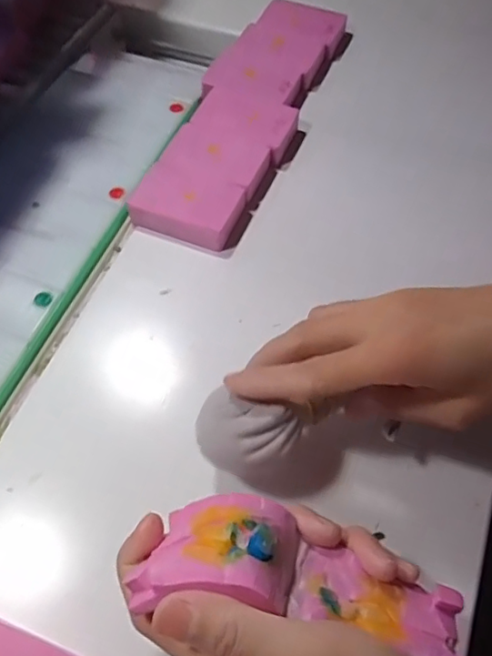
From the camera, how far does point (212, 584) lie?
0.185 metres

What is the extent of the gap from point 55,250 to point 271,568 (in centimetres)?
24.7

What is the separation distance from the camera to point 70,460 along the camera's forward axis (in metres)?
0.736

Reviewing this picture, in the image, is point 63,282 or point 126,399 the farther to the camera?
point 126,399

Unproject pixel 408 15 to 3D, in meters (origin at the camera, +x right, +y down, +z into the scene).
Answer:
(0.151, -0.291, 0.531)

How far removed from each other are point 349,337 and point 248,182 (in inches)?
6.86

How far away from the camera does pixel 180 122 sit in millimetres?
425

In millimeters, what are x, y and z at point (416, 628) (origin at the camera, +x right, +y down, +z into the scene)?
(65, 116, 210)

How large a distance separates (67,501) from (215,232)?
0.514 metres

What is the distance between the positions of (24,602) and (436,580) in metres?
0.561

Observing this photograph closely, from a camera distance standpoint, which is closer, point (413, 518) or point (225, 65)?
point (413, 518)

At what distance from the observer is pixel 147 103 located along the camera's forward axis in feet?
1.423

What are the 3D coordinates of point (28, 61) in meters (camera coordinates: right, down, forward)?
(-0.179, -0.218, 0.462)

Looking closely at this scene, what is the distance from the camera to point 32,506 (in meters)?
0.696

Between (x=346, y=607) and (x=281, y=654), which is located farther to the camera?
(x=346, y=607)

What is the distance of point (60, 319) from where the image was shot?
1.103 ft

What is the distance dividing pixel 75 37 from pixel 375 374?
43.1 centimetres

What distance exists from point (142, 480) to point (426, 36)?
63.0 cm

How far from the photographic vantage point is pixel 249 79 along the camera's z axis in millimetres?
432

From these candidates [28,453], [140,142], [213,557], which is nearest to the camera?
[213,557]

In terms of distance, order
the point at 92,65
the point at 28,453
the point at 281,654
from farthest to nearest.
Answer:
the point at 28,453 > the point at 92,65 > the point at 281,654

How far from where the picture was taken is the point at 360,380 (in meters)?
0.228

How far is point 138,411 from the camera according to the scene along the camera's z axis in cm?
78.7
